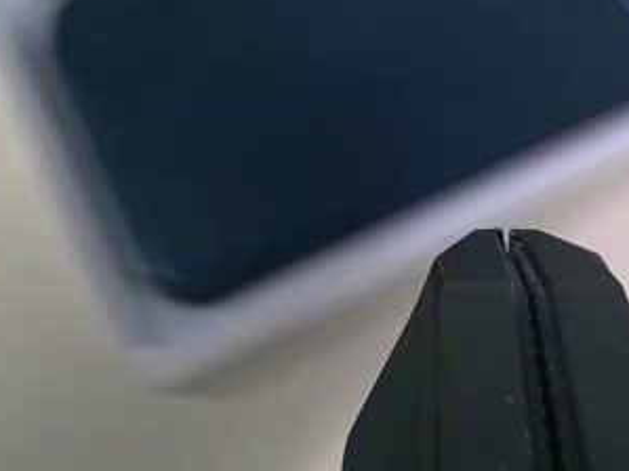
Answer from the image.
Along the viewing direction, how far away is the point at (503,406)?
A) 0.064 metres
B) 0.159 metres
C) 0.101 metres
A
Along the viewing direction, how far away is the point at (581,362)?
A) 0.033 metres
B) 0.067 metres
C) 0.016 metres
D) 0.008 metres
B
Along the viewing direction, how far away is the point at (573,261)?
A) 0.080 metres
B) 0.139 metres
A
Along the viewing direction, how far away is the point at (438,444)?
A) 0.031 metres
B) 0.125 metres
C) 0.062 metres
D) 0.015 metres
C
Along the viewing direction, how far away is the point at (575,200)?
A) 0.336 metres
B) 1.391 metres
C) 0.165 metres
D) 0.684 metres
C
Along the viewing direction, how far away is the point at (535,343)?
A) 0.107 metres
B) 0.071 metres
B
